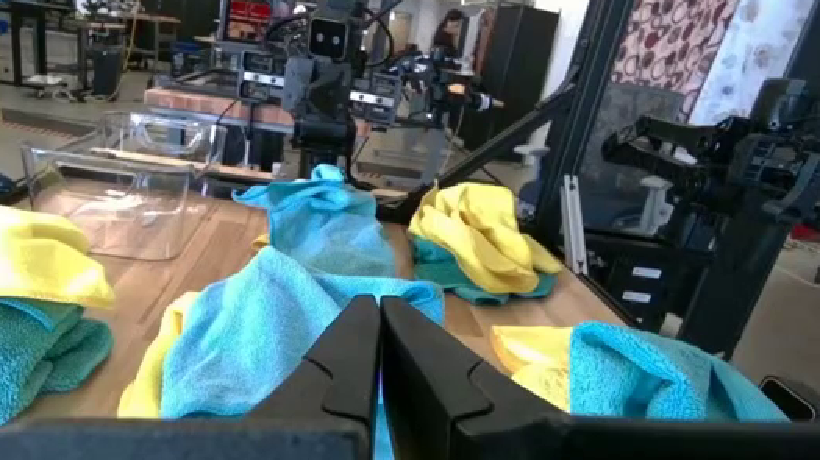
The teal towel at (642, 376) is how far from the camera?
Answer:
30.3 centimeters
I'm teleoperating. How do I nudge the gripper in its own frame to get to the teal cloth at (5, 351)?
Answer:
20.5 centimeters to the left / 11.0 centimeters down / 15.6 centimeters forward
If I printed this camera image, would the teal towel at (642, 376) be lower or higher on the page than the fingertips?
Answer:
lower
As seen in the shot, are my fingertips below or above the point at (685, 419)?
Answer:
above
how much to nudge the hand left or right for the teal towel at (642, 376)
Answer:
17.4 centimeters to the right
